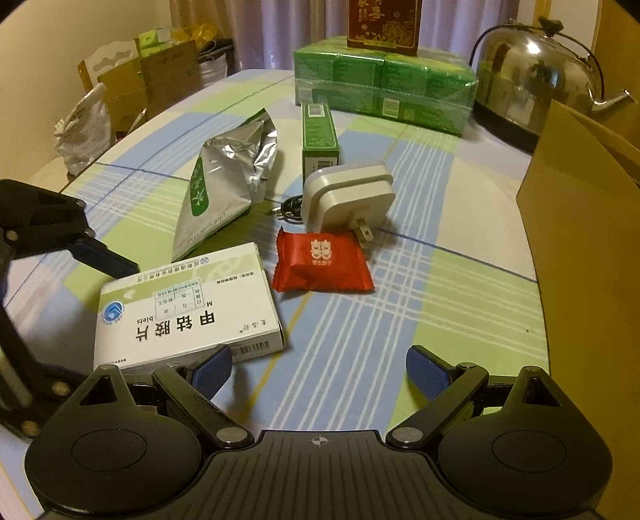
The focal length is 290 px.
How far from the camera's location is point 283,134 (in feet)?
1.168

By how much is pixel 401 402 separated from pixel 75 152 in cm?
123.5

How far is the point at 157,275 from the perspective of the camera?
0.593 feet

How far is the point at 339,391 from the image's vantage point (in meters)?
0.162

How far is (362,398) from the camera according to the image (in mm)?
159

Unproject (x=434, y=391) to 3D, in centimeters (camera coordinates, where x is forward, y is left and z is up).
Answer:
(10.7, -4.6, -4.5)

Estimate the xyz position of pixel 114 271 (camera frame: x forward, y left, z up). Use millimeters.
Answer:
(178, 145, 4)

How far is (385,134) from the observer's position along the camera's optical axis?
35.7cm

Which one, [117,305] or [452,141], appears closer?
[117,305]

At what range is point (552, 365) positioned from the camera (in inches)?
6.20

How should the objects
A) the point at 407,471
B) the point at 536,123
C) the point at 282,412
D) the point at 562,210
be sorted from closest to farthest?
1. the point at 407,471
2. the point at 282,412
3. the point at 562,210
4. the point at 536,123

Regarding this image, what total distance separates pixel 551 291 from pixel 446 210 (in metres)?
0.125

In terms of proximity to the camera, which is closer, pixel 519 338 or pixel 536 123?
pixel 519 338

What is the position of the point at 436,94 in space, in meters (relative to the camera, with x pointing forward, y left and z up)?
(0.329, -0.159, 0.246)

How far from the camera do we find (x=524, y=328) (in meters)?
0.183

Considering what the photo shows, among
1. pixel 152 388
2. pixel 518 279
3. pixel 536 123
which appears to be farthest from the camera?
pixel 536 123

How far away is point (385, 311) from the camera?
0.196 meters

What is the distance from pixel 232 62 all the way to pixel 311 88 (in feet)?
4.250

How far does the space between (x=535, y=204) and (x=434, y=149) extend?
6.10 inches

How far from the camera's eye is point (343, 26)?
3.352 ft

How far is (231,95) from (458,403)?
0.584 m

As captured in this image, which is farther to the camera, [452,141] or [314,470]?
[452,141]

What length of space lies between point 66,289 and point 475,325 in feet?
1.124
